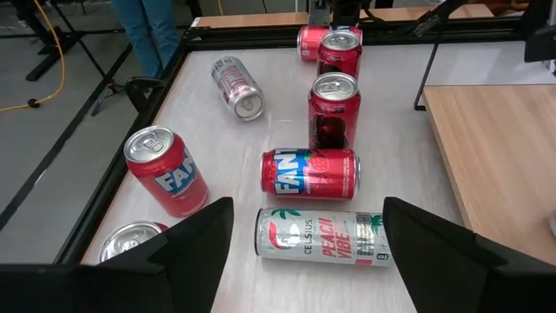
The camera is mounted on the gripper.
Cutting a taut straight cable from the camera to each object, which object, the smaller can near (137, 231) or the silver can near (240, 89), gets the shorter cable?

the smaller can

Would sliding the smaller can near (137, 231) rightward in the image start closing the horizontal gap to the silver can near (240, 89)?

yes

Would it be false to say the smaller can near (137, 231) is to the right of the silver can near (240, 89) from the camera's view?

yes

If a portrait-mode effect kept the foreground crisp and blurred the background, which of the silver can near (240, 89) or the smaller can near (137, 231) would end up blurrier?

the silver can

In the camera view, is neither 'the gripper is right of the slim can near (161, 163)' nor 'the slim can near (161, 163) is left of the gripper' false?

yes

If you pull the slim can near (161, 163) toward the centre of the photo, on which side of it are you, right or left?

right

